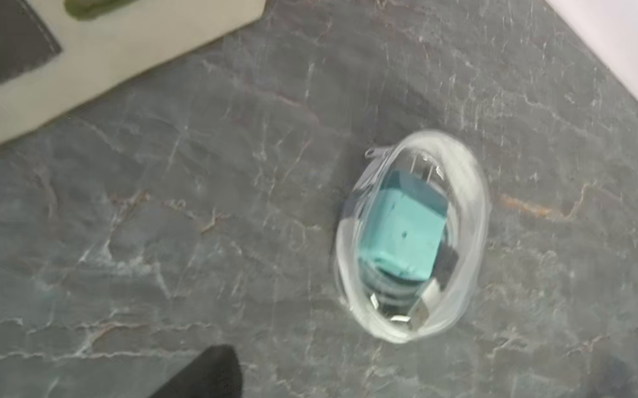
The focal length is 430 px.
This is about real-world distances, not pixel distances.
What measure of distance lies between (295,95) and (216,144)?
0.156ft

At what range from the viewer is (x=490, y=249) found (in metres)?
0.288

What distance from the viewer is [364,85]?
262 millimetres

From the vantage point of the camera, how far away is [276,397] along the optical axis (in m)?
0.227

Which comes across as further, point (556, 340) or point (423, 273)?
point (556, 340)

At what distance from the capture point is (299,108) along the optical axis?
0.804ft

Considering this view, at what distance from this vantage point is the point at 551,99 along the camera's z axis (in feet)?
1.090

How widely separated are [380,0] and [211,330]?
201 mm

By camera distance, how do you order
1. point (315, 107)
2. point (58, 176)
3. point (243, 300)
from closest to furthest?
point (58, 176) → point (243, 300) → point (315, 107)

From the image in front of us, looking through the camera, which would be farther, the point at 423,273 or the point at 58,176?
the point at 423,273

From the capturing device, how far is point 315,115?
24.8cm

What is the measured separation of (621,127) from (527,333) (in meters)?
0.232

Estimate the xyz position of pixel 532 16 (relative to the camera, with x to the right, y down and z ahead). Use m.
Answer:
(0.186, -0.150, 0.334)

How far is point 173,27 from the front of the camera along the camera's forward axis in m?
0.220

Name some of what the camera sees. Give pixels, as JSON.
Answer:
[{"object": "clear white-rimmed case", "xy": [466, 175]}]

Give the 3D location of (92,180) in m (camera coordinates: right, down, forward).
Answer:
(-0.088, -0.010, 0.210)

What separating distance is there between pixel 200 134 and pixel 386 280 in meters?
0.115

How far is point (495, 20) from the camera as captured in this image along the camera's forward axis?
0.315m
